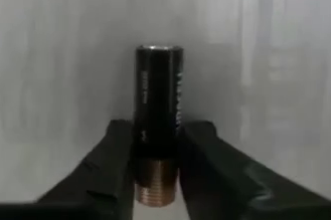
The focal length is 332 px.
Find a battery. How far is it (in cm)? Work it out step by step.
Position in the image: (159, 91)
Opposite edges: (154, 206), (159, 46)
Apparent size = √((159 − 154)² + (206 − 46)²) = 160 px
Actual size ≈ 4.8 cm
Depth = focal length × actual size ÷ apparent size = 332 × 4.8 ÷ 160 = 10.0 cm
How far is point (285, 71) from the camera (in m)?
0.10
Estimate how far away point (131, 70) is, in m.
0.10
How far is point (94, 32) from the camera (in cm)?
10.3
